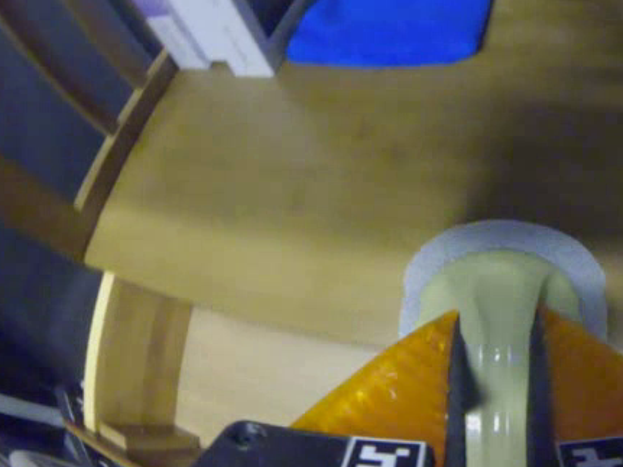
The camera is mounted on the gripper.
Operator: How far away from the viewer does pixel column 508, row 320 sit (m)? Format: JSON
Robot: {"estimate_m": 0.129}
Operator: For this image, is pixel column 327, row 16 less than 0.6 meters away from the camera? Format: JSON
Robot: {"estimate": true}
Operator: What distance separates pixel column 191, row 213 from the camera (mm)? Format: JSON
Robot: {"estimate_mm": 299}
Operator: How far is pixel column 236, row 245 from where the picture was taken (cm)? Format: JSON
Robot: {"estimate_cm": 27.5}
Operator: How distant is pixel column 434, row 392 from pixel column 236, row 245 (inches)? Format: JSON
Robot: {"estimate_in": 7.5}
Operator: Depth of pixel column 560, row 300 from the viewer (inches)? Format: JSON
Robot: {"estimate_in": 5.4}
